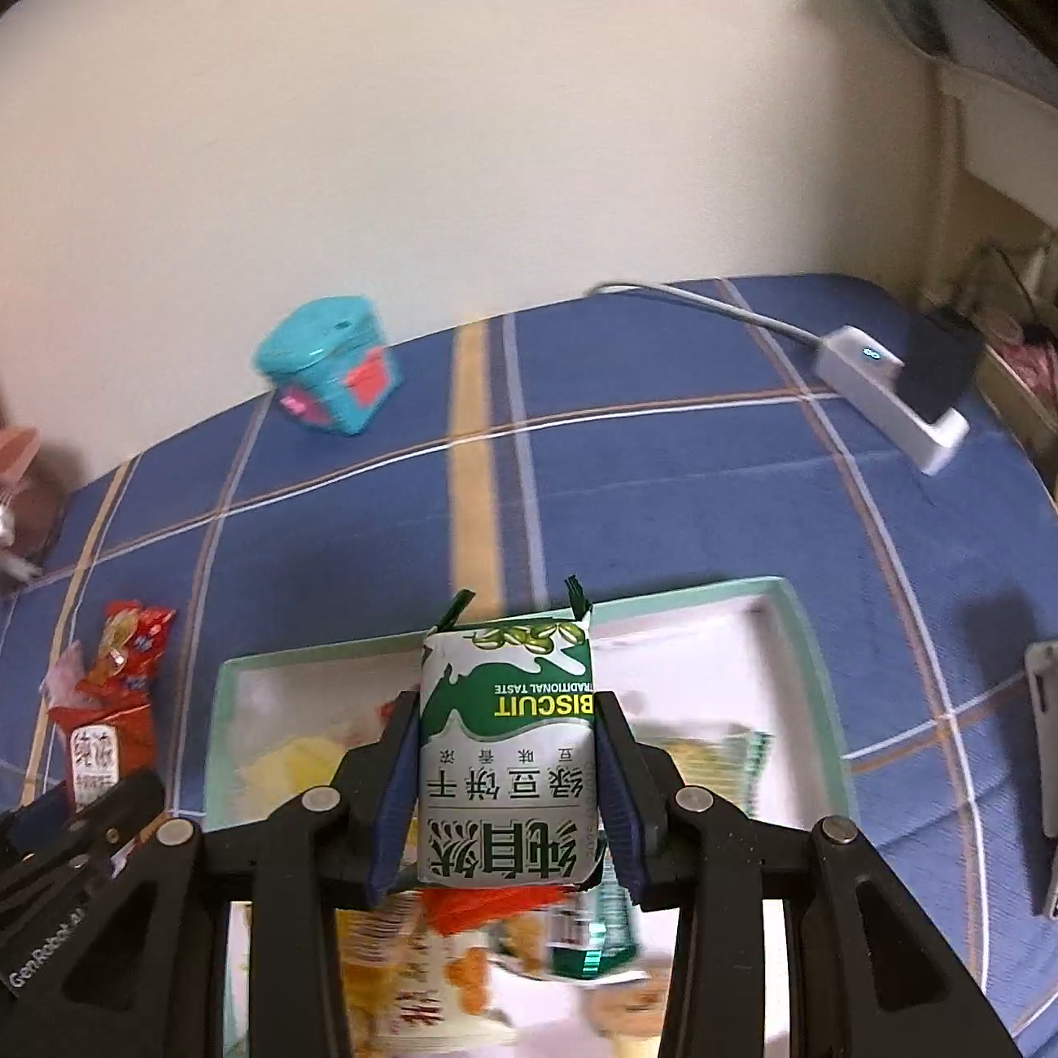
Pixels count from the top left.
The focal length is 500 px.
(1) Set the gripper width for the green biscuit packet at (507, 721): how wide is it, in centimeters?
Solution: 3.7 cm
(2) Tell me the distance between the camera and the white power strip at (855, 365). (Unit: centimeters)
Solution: 24.9 cm
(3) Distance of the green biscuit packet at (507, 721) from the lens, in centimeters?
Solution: 10.3 cm
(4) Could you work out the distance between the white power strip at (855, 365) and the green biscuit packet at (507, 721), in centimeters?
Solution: 32.3 cm
